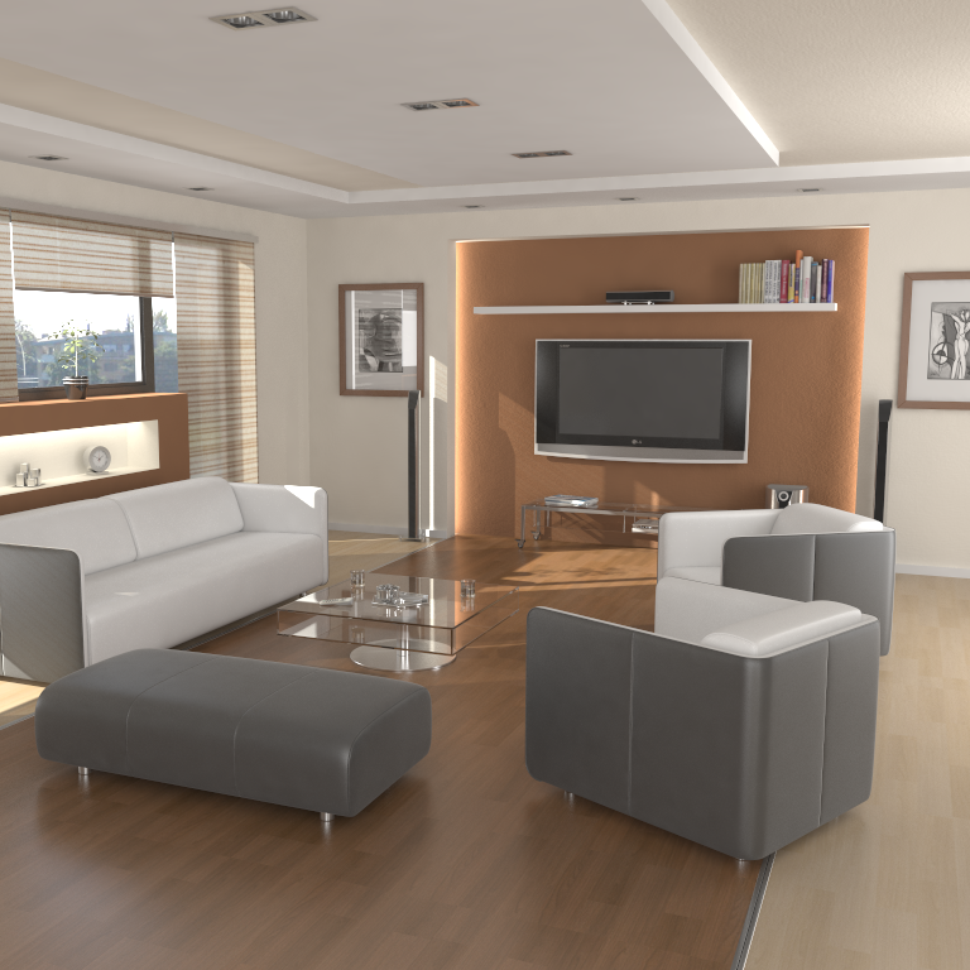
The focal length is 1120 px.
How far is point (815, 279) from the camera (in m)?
7.667
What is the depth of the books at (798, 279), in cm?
771.9
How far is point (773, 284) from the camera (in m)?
7.738
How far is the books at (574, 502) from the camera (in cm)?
839.2
